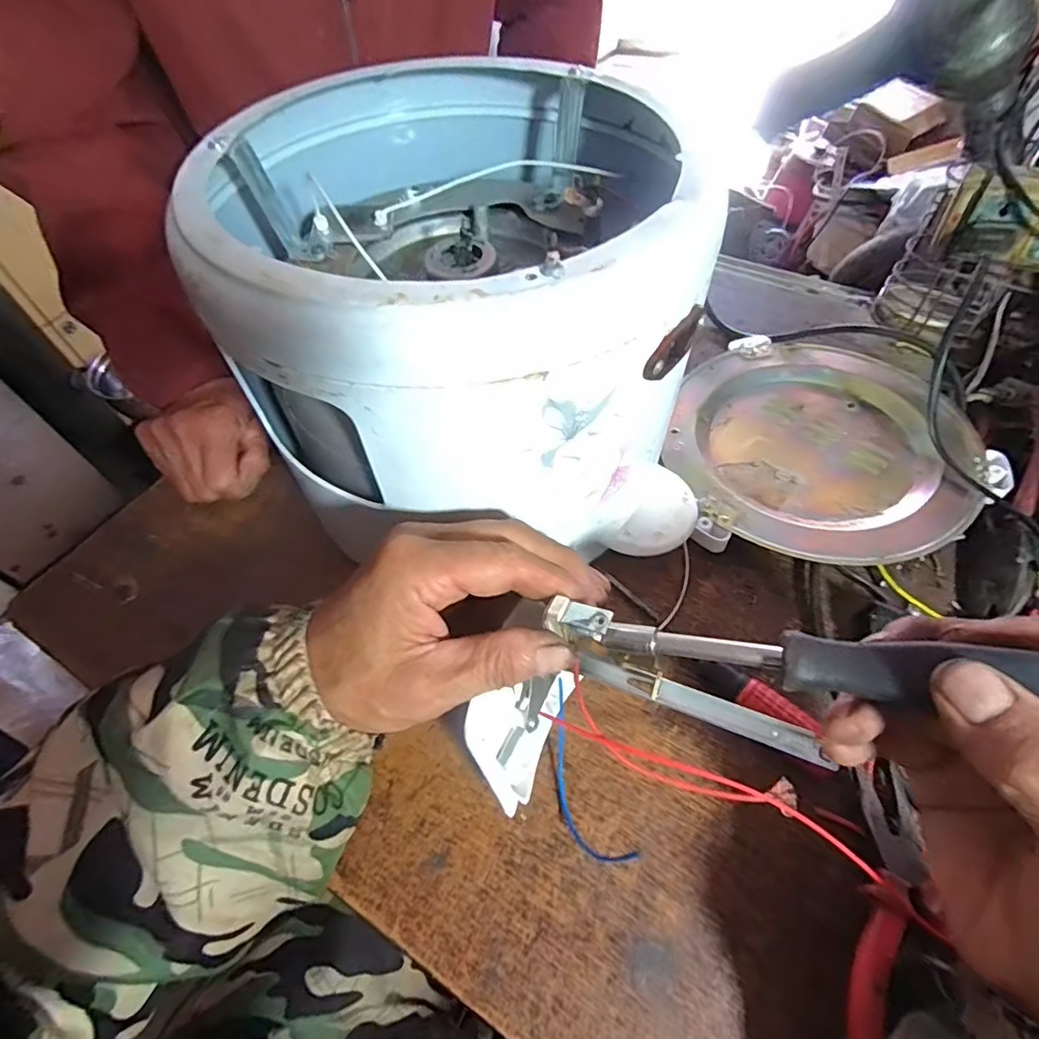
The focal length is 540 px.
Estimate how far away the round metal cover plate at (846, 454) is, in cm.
39.4
